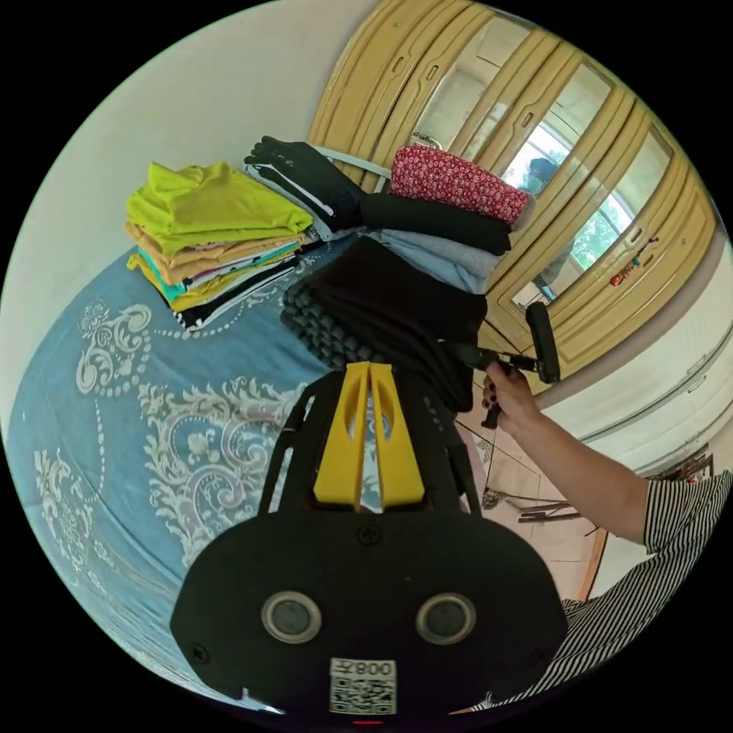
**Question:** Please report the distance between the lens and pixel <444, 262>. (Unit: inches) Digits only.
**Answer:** 24.2

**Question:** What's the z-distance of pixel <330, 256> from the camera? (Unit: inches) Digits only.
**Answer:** 26.1

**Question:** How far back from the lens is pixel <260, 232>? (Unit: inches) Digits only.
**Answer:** 14.6

